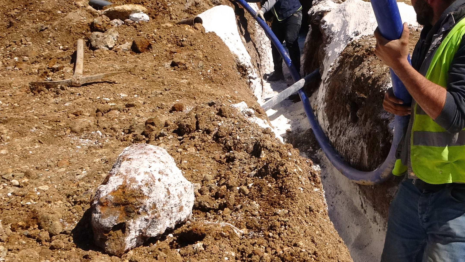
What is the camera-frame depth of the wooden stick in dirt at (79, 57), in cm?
446.9
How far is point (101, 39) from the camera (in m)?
4.953
